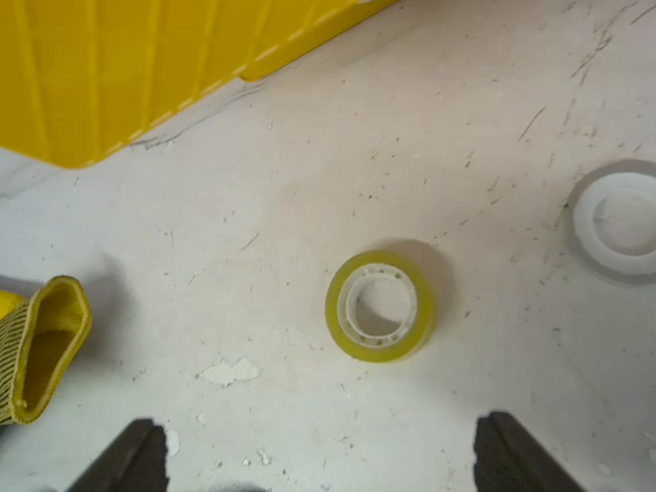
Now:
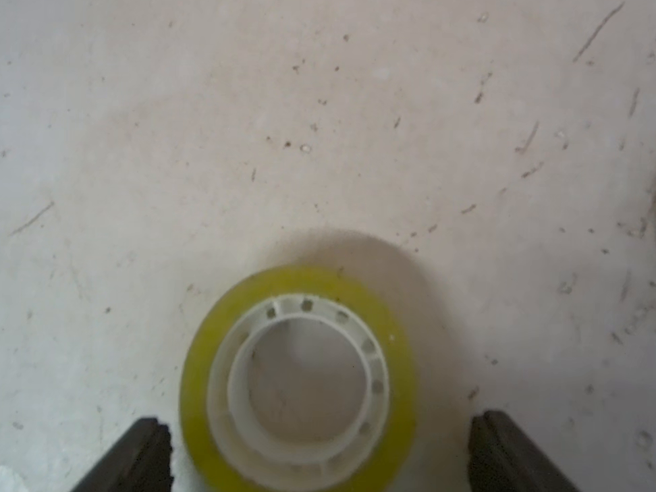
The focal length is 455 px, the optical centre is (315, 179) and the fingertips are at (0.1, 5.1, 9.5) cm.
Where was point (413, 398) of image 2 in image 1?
[432, 310]
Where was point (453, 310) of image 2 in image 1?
[457, 273]
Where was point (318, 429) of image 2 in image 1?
[387, 327]
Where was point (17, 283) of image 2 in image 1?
[244, 273]
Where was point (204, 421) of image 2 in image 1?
[336, 320]
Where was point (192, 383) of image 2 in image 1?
[330, 305]
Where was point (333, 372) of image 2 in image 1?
[396, 302]
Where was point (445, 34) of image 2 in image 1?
[449, 132]
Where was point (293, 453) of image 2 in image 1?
[376, 335]
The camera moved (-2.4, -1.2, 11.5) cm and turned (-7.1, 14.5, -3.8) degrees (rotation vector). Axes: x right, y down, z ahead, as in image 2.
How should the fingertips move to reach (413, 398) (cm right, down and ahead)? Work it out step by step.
Same point in image 1: (432, 310)
Lens distortion: small
Corrected for the turn = (432, 310) rotated by (7.1, -14.5, 3.8) degrees = (306, 251)
Parallax in y = 251 - 398 = -147 px
Pixels from centre = 251 - 179 = 72 px
Depth = (focal length · move down - pixels from centre · move ahead) / parallax = (455 · (-1.2) - 72 · 11.5) / (-147) = (-546 - 828) / (-147) = -1374 / (-147) = 9.3 cm
Right of the camera ≈ 2.0 cm
Down from the camera ≈ 4.2 cm
From the fingertips = (right, down, depth) - fingertips = (2.0, 4.2, 9.3) - (0.1, 5.1, 9.5) = (1.9, -0.9, -0.2) cm
Between the fingers? yes
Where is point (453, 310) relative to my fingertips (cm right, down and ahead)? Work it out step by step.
Same point in image 1: (457, 273)
Lens distortion: small
Corrected for the turn = (457, 273) rotated by (7.1, -14.5, 3.8) degrees = (332, 217)
Parallax in x = 332 - 453 = -121 px
Pixels from centre = 332 - 315 = 17 px
Depth = (focal length · move right - pixels from centre · move ahead) / parallax = (455 · (-2.4) - 17 · 11.5) / (-121) = (-1092 - 195.5) / (-121) = -1287.5 / (-121) = 10.6 cm
Right of the camera ≈ 3.3 cm
Down from the camera ≈ 2.9 cm
From the fingertips = (right, down, depth) - fingertips = (3.3, 2.9, 10.6) - (0.1, 5.1, 9.5) = (3.2, -2.2, 1.1) cm
Between the fingers? no
